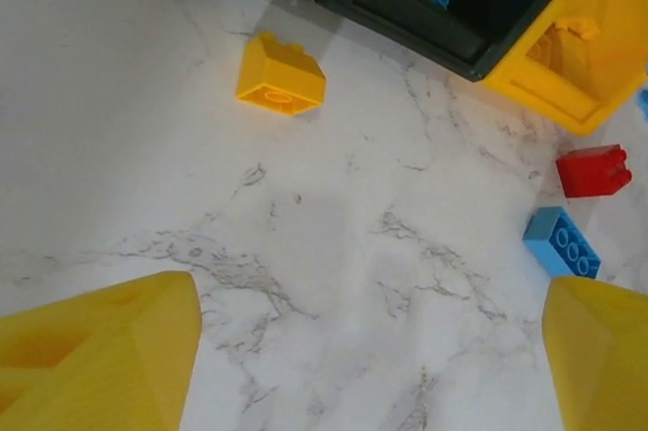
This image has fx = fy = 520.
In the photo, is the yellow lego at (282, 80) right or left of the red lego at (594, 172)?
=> Left
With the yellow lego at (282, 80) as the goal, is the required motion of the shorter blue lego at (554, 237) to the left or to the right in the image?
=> Left
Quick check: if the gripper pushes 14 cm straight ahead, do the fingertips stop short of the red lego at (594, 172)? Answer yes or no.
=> Yes
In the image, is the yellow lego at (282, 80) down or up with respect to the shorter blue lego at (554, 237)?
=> Up
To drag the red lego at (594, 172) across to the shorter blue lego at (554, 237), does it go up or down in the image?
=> Down
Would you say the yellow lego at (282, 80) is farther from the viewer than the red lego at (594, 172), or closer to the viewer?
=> Closer
